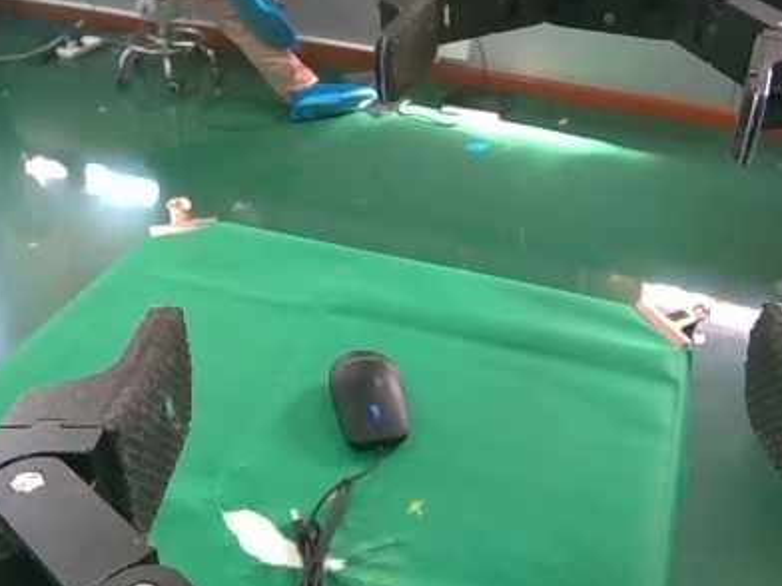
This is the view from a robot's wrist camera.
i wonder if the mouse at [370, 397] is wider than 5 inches no
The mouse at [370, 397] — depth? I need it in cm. 74.2
